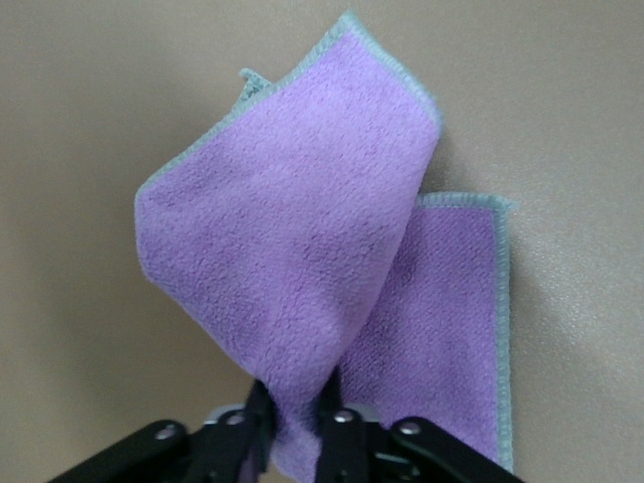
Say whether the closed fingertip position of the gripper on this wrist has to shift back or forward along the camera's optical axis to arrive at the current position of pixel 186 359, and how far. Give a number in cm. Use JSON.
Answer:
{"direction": "forward", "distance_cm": 2.8}

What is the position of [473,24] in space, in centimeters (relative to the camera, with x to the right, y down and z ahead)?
(6.0, -8.7, 15.4)

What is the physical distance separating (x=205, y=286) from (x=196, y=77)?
114 millimetres

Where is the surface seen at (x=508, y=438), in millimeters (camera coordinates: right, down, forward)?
(70, 74, 146)

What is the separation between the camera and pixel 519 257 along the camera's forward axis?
0.149 metres

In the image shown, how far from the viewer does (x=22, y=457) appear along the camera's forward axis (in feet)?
0.730

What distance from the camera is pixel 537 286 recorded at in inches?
5.80

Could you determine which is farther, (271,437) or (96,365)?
(96,365)

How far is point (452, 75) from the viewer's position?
0.156 metres

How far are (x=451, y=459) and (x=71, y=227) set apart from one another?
21.6 cm

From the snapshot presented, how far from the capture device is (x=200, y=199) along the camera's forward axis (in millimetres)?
148

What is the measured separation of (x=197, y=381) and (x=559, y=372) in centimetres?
15.8

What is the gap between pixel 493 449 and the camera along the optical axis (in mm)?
143

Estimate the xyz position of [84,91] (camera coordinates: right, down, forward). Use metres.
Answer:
(-0.131, -0.083, 0.211)

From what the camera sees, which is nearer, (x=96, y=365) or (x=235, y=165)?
(x=235, y=165)

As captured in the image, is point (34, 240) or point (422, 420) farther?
point (34, 240)

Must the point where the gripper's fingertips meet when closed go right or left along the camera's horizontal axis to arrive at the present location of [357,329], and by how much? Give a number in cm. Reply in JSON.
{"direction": "right", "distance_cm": 2.2}

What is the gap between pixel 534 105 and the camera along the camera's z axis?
14.8cm

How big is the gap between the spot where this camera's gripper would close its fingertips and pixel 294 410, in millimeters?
43

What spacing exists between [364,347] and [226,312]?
5.5 cm

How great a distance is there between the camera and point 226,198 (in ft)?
0.478

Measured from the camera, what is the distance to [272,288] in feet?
0.424

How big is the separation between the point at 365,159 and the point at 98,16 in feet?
0.583

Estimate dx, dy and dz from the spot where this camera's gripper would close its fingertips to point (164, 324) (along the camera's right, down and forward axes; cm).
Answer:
(-7.0, -1.9, 3.1)

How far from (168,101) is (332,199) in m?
0.114

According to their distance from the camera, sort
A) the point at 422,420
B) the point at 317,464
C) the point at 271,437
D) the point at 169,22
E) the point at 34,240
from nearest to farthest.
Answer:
1. the point at 317,464
2. the point at 422,420
3. the point at 271,437
4. the point at 169,22
5. the point at 34,240

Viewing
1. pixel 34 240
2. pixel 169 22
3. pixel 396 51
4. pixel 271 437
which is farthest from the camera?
pixel 34 240
